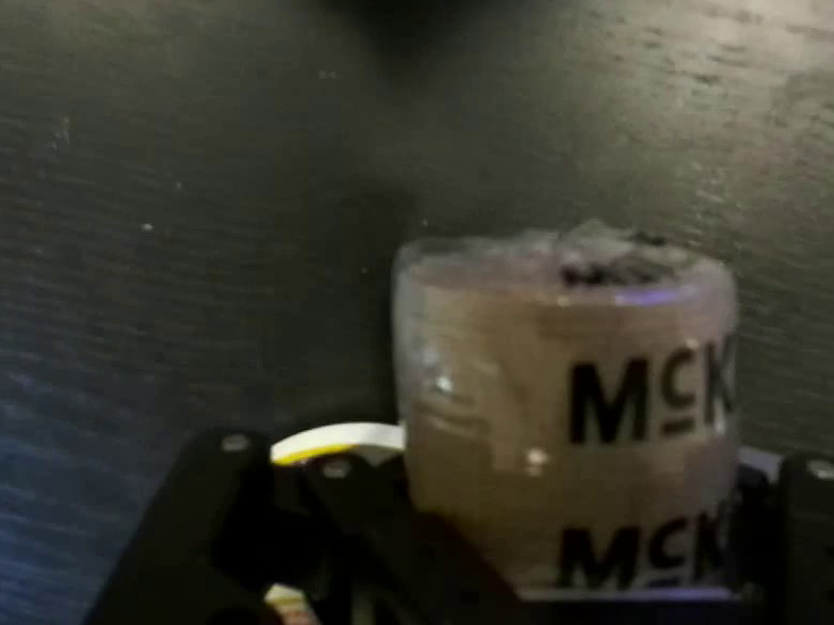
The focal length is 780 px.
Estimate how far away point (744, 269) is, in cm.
21.9
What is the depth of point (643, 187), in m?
0.21
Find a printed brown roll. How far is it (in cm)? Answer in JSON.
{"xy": [568, 329], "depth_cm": 11.6}
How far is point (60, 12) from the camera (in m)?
0.21
